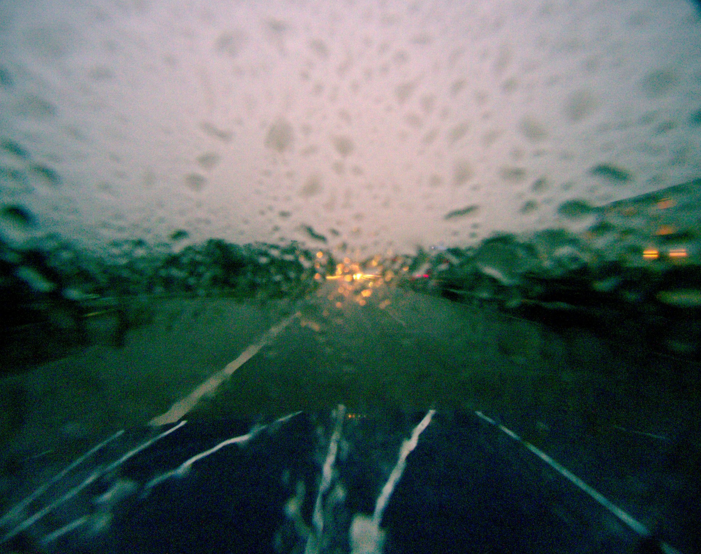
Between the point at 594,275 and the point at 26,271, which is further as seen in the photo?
the point at 594,275

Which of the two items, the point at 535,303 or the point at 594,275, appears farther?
the point at 594,275

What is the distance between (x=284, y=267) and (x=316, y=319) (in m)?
68.8

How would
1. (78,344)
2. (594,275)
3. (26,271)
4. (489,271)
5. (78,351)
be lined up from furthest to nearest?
(489,271)
(594,275)
(26,271)
(78,344)
(78,351)

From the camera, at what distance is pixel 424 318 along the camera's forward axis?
975 centimetres

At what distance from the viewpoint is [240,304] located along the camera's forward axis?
17.9 metres

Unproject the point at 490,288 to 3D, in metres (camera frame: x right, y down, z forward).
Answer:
(6.93, 0.58, 13.34)

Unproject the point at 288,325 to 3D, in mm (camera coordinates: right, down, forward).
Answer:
(-2160, 1678, 9229)

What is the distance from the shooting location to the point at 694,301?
5.23 metres

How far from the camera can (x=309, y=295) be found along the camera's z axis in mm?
22214

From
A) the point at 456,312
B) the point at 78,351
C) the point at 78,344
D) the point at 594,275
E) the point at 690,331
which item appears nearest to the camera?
the point at 690,331

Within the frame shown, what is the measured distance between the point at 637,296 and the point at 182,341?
11468mm

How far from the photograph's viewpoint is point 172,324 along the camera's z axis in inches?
440

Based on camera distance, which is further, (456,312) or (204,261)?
(204,261)

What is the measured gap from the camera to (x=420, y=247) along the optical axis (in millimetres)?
3690

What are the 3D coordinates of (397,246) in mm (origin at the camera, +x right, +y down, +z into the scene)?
(628, -413, 3571)

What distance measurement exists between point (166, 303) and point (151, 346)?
18.4m

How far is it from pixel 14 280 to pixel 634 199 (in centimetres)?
5873

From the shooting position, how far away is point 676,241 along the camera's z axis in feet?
98.0

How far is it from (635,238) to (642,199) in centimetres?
466

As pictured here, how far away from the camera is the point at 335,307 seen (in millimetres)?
13222

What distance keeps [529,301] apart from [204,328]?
37.9 ft

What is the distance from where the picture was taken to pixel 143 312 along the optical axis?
53.7ft
